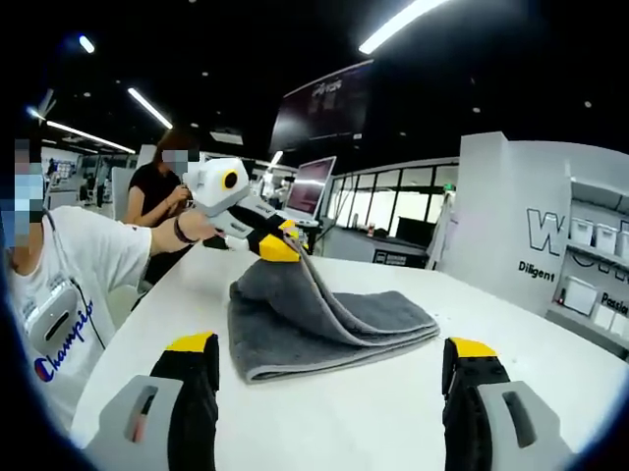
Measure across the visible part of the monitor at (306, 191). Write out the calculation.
True span ≈ 23.0 cm
Endpoints: (299, 211), (319, 159)
Apparent span = sqrt((319 - 299)^2 + (211 - 159)^2) = 56 px
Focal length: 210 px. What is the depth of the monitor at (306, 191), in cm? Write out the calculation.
Depth = focal length * true span / apparent span = 210 * 23.0 / 56 = 86.2 cm
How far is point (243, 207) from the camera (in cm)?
28.3
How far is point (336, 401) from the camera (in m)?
0.165
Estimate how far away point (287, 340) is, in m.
0.241
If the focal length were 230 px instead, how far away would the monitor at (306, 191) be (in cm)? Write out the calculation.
Depth = focal length * true span / apparent span = 230 * 23.0 / 56 = 94.5 cm
